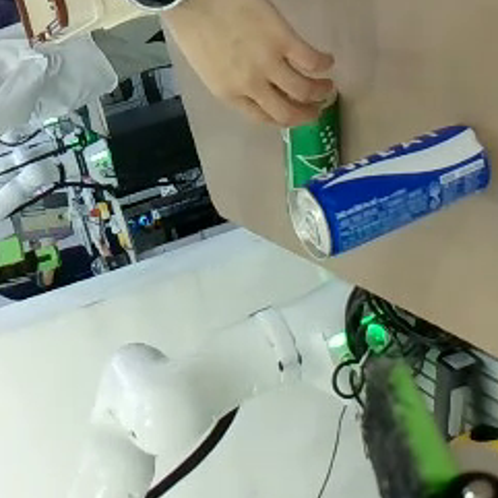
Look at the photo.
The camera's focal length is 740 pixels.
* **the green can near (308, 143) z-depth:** 66.4 cm
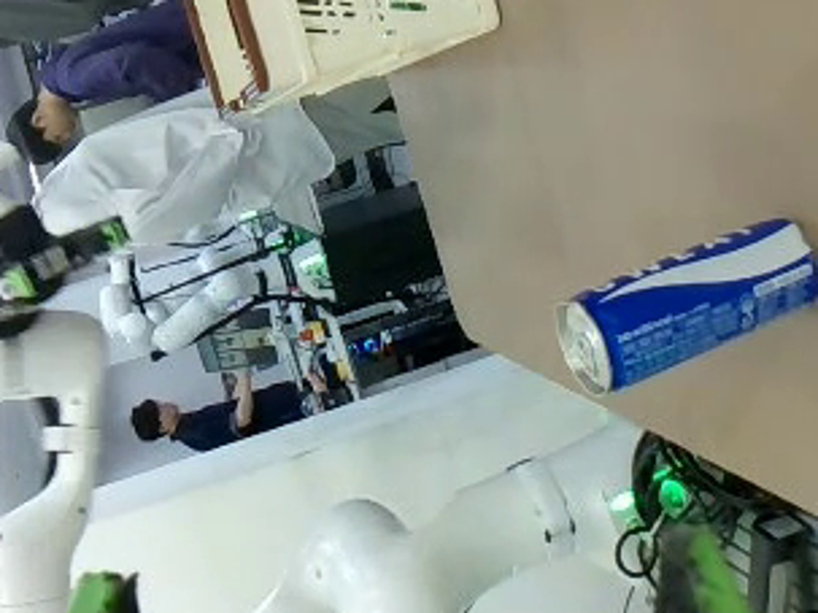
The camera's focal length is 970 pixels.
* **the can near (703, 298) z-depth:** 46.2 cm
